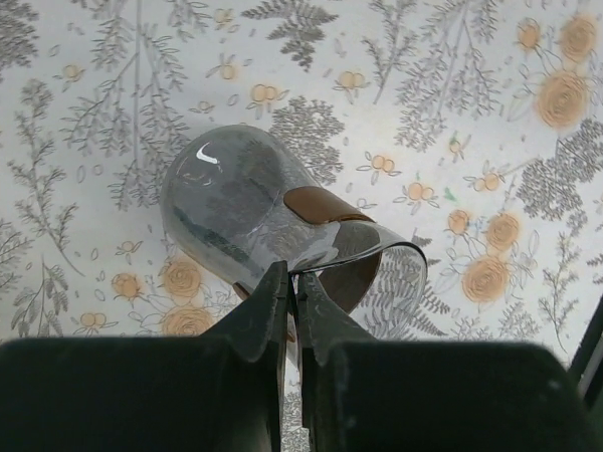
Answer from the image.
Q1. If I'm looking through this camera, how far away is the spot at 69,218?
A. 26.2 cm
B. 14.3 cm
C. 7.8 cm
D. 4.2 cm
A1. A

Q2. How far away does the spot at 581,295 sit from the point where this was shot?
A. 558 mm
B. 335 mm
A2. B

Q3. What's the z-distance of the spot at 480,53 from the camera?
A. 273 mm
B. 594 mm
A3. A

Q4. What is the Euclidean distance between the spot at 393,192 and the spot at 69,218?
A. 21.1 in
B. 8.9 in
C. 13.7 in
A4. B

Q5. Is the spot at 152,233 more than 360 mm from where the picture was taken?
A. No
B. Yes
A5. A

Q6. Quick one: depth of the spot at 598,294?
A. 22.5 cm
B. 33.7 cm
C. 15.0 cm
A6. B

